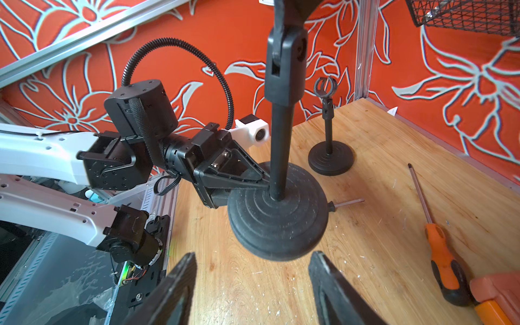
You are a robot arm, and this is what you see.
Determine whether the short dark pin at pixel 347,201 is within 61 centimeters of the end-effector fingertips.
yes
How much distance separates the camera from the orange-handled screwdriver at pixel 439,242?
Estimated at 29.4 centimeters.
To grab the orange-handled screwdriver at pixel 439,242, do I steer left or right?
Right, no doubt.
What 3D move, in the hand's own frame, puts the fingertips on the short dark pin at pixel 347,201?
In the gripper's frame, the offset from the fingertips to the short dark pin at pixel 347,201 is 20.9 centimeters right, 17.7 centimeters down and 26.7 centimeters forward.
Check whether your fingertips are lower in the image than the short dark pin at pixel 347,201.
Yes.
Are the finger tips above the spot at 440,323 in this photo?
Yes.
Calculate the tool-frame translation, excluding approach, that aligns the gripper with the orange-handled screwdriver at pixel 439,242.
Move the gripper 29.8 centimeters right and 15.7 centimeters down.
